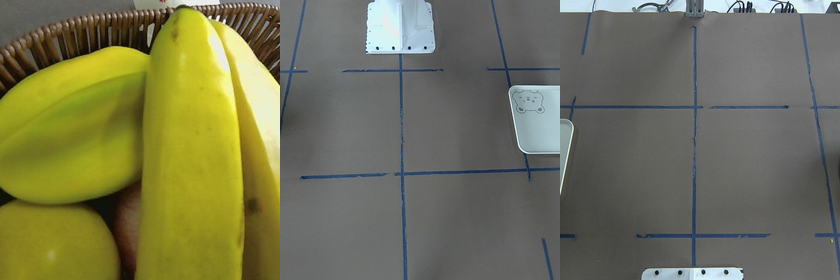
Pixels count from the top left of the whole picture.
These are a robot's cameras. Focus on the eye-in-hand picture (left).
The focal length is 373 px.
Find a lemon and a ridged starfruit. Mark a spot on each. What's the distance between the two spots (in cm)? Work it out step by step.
Lemon: at (30, 251), depth: about 14.7 cm
Ridged starfruit: at (63, 152), depth: about 15.8 cm
Offset across the image: about 3.9 cm
Depth offset = 15.8 - 14.7 = 1.1 cm
Distance = sqrt(offset across the image^2 + depth offset^2) = sqrt(3.9^2 + 1.1^2) = 4.1 cm
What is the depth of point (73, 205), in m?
0.17
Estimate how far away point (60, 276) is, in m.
0.14
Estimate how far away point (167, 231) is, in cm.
12.9
